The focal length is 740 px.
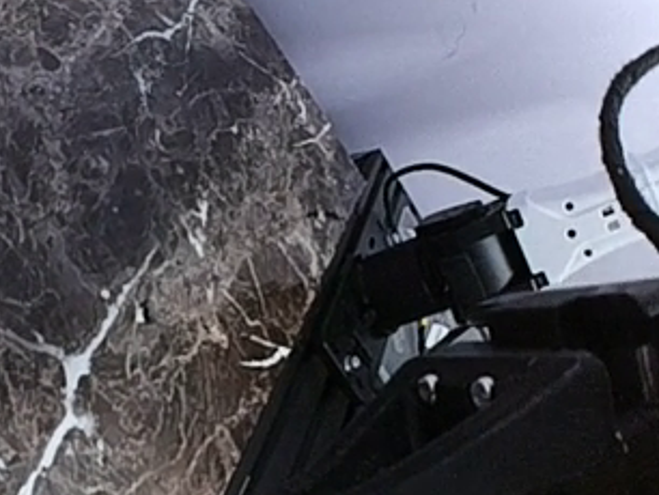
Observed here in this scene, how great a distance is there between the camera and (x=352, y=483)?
0.15m

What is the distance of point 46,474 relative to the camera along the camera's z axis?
289 millimetres

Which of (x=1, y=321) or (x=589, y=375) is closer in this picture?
(x=589, y=375)

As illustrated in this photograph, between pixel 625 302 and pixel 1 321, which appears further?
pixel 1 321

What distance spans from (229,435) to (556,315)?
279 millimetres

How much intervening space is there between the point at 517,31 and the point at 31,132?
0.49 metres

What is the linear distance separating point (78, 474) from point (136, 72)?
0.858 feet

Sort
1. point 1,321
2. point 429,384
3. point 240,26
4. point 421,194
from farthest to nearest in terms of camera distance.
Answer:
point 421,194
point 240,26
point 1,321
point 429,384

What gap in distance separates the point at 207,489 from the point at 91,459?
0.08 metres

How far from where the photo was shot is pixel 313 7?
0.71 meters

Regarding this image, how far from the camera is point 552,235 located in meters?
0.50

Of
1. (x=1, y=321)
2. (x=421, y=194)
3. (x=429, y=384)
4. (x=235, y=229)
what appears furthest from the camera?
(x=421, y=194)

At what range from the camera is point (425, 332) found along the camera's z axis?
64.9cm

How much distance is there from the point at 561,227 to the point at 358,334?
0.17 metres

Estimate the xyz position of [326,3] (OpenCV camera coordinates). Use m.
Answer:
(0.002, -0.239, 0.704)

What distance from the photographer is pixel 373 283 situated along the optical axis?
0.57 metres

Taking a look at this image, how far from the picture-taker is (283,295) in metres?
0.51

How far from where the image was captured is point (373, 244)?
0.65 metres

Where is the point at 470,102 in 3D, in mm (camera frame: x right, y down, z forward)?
(144, -145, 728)

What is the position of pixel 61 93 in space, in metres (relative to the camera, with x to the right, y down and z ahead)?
(-0.146, -0.087, 0.386)

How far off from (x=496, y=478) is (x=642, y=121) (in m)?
0.67

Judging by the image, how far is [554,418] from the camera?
0.429 feet

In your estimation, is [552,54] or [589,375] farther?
[552,54]
